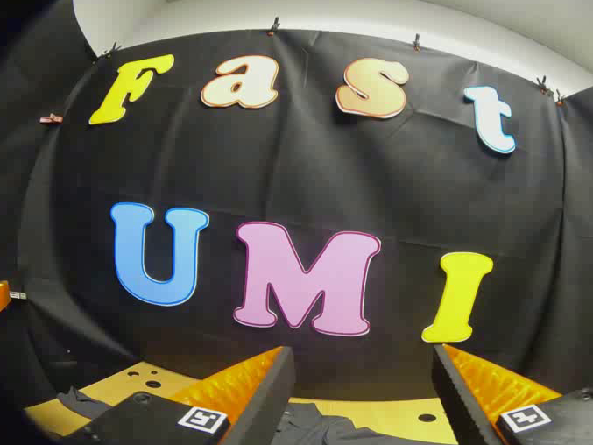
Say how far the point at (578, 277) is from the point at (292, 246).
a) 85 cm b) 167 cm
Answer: a
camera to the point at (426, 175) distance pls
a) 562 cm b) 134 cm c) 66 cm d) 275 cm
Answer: c
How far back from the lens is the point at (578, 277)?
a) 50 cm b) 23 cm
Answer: a
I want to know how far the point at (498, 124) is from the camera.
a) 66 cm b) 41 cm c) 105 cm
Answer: a
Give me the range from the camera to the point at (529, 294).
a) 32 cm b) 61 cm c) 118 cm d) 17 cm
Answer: b
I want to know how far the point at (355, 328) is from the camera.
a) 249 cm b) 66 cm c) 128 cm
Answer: b
